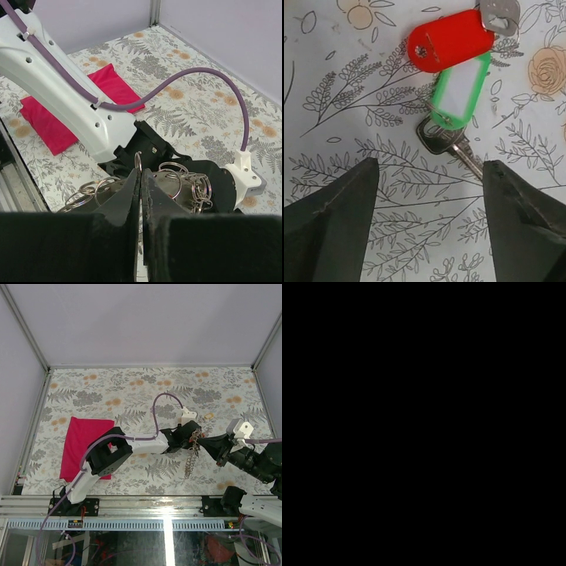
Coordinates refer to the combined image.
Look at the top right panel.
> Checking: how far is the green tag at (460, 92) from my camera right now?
159 millimetres.
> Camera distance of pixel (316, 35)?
137 millimetres.
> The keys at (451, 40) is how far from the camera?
148 millimetres.
